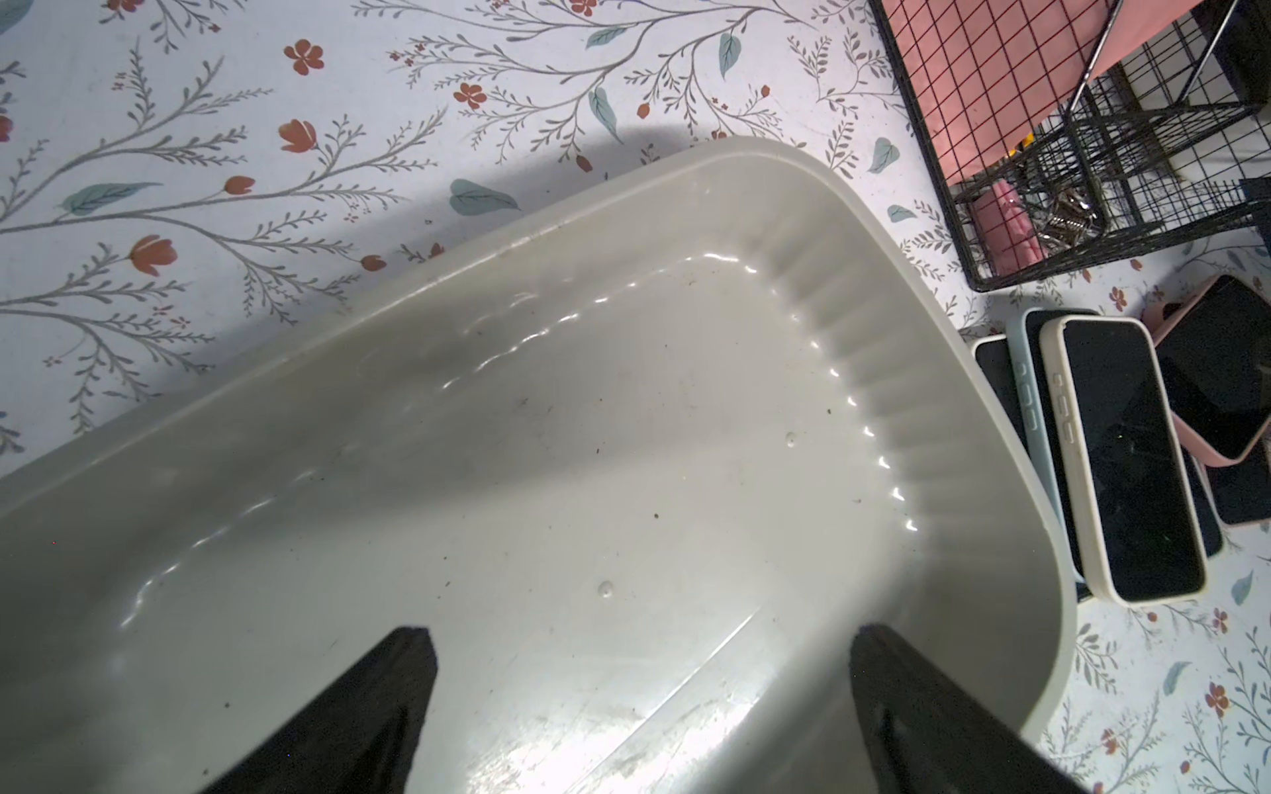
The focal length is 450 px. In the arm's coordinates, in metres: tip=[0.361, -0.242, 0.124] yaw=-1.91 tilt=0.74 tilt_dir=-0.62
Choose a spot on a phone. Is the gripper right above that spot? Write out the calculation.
Phone: pixel (1140, 544)
Going straight down, the gripper lands at: (575, 580)
Gap right in the picture ≈ 0.306 m
Gap up in the picture ≈ 0.010 m
Picture right, in the arm's axes = (cos(yaw), sin(yaw)) = (cos(-1.91), sin(-1.91)) = (-0.333, -0.943)
Picture up, in the arm's axes = (-sin(yaw), cos(yaw)) = (0.943, -0.333)
Move = gap right · picture right + gap up · picture up = 0.306 · (-0.333, -0.943) + 0.010 · (0.943, -0.333) = (-0.092, -0.292) m
New position = tip + move = (0.361, -0.242) + (-0.092, -0.292) = (0.269, -0.534) m
Distance to move = √((-0.092)² + (-0.292)²) = 0.306 m
Lined up (within 0.02 m)? 0.306 ≥ 0.02, so no
